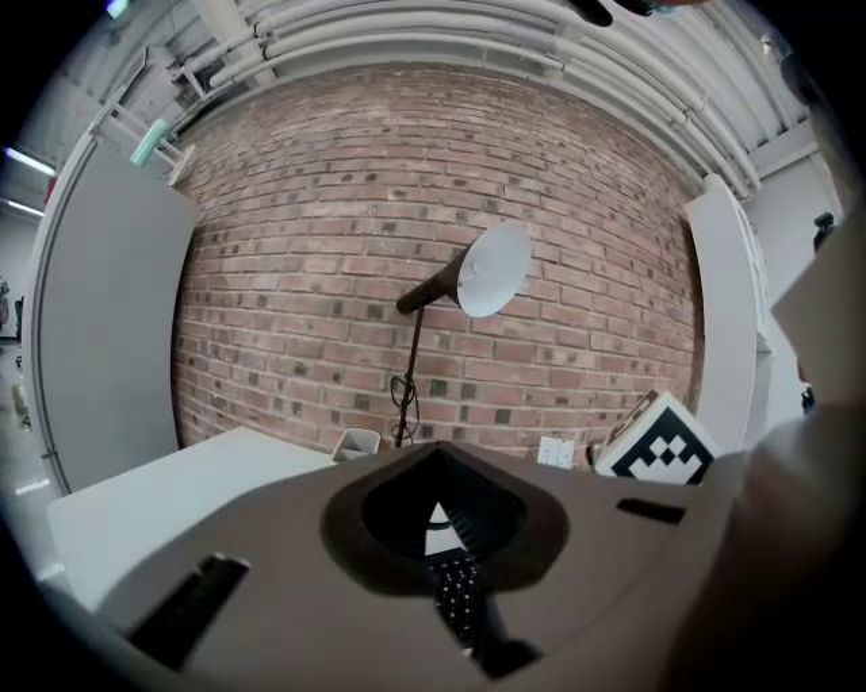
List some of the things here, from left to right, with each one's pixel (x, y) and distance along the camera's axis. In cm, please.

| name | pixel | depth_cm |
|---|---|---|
| small white container | [353, 442] | 48.5 |
| desk lamp | [486, 275] | 32.9 |
| white power outlet | [552, 452] | 45.7 |

